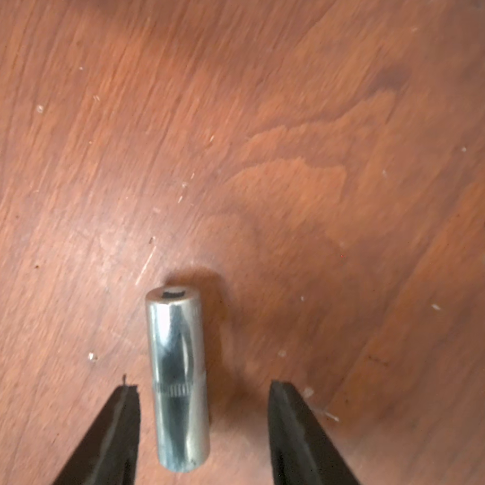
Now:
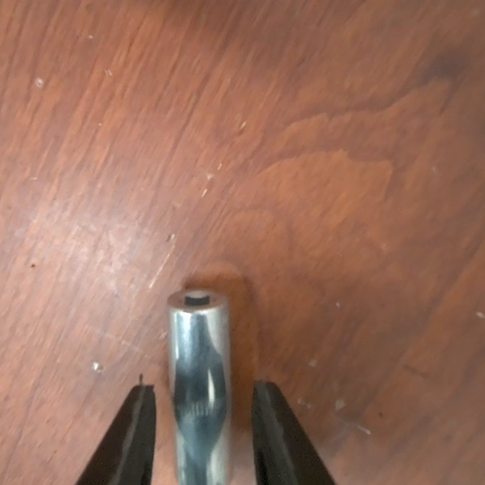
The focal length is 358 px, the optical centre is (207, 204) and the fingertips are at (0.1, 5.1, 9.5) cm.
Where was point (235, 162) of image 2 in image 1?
[206, 171]
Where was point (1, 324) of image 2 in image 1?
[11, 319]
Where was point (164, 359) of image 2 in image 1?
[148, 349]
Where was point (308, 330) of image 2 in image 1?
[276, 322]
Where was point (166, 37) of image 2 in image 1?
[144, 65]
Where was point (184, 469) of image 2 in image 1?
[165, 447]
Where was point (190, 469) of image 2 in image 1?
[169, 446]
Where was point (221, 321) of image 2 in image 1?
[192, 312]
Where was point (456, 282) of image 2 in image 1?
[410, 276]
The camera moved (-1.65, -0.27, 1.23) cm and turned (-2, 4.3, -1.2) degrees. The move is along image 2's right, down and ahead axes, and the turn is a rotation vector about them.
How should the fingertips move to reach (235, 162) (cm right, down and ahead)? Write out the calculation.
In image 1: (206, 171)
Lens distortion: small
Without the rotation = (206, 171) rotated by (2, -4.3, 1.2) degrees = (180, 158)
Shift in x = 180 - 235 = -55 px
Pixels from centre = 180 - 207 = -27 px
Depth = (focal length * move right - pixels from centre * move ahead) / shift = (358 * (-1.65) - (-27) * 1.23) / (-55) = (-590.7 - (-33.21)) / (-55) = -557.49 / (-55) = 10.1 cm
Right of the camera = (x - centre x) * depth / focal length = (235 - 207) * 10.1 / 358 = 0.8 cm
Down from the camera = (y - centre y) * depth / focal length = (162 - 204) * 10.1 / 358 = -1.2 cm
From the fingertips = (right, down, depth) - fingertips = (0.8, -1.2, 10.1) - (0.1, 5.1, 9.5) = (0.7, -6.3, 0.6) cm
Would the fingertips close on that exact spot? no
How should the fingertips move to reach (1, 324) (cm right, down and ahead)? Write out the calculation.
In image 1: (11, 319)
Lens distortion: small
Without the rotation = (11, 319) rotated by (2, -4.3, 1.2) degrees = (-26, 306)
Shift in x = -26 - 1 = -27 px
Pixels from centre = -26 - 207 = -233 px
Depth = (focal length * move right - pixels from centre * move ahead) / shift = (358 * (-1.65) - (-233) * 1.23) / (-27) = (-590.7 - (-286.59)) / (-27) = -304.11 / (-27) = 11.3 cm
Right of the camera ≈ -6.5 cm
Down from the camera ≈ 3.5 cm
From the fingertips = (right, down, depth) - fingertips = (-6.5, 3.5, 11.3) - (0.1, 5.1, 9.5) = (-6.6, -1.6, 1.8) cm
Would the fingertips close on that exact spot? no
